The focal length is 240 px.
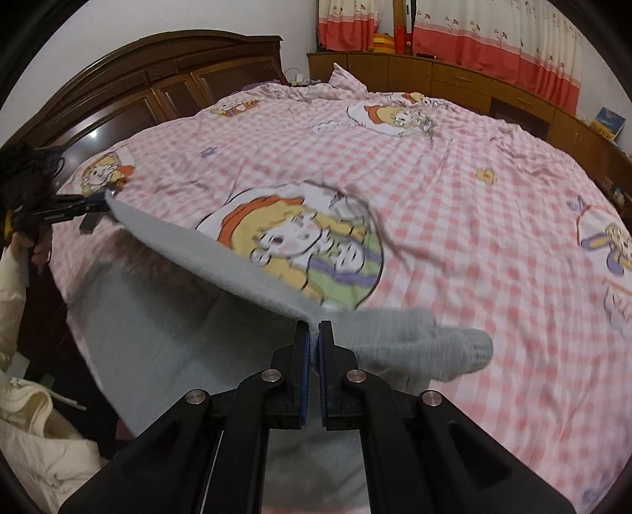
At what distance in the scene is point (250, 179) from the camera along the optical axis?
1.584 ft

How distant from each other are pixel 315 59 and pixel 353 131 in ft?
6.565

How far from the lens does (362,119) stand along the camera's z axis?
0.612 m

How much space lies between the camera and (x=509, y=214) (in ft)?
1.075

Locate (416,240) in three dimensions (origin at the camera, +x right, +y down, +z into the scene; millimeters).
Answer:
(134, -33, 306)

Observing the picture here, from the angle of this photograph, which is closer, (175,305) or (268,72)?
(175,305)

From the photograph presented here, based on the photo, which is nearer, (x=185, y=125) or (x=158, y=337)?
(x=158, y=337)

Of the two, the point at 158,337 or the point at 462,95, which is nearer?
the point at 158,337

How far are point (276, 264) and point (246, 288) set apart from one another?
0.557 feet

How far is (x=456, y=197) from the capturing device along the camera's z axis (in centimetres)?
36.7

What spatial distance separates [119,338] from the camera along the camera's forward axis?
0.239 metres

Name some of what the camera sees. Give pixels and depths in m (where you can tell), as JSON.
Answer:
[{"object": "cream garment", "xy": [40, 435]}, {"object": "dark wooden headboard", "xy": [157, 87], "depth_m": 0.763}]

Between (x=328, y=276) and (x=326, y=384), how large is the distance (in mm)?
213

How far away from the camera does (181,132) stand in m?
0.680

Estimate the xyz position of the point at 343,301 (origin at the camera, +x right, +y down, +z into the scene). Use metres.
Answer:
(0.030, 0.040, 0.268)

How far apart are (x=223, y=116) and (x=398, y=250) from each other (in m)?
0.799

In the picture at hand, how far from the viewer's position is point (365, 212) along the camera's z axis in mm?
348

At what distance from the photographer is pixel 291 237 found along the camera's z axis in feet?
1.075
